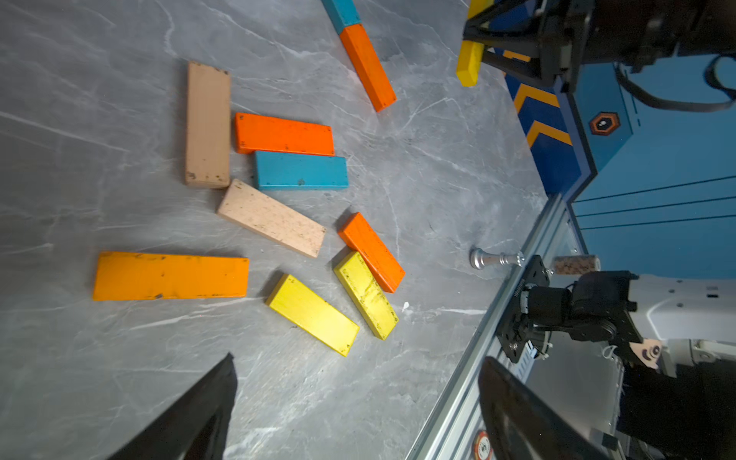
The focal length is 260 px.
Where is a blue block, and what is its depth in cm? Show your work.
Position in the image: (285, 171)
Opposite edges: (255, 170), (347, 170)
Apparent span = 347 - 255 = 92 px
Physical span ≈ 8.6 cm
Distance from the camera = focal length * physical span / apparent span = 260 * 8.6 / 92 = 24.3 cm
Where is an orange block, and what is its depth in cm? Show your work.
Position in the image: (356, 234)
Opposite edges: (348, 221), (398, 285)
Apparent span = sqrt((398 - 348)^2 + (285 - 221)^2) = 81 px
Physical span ≈ 8.8 cm
Distance from the camera = focal length * physical span / apparent span = 260 * 8.8 / 81 = 28.2 cm
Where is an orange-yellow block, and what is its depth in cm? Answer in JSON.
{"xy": [134, 275], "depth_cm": 16.4}
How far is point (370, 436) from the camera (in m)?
0.262
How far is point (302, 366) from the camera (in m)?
0.231
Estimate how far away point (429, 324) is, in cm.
32.5
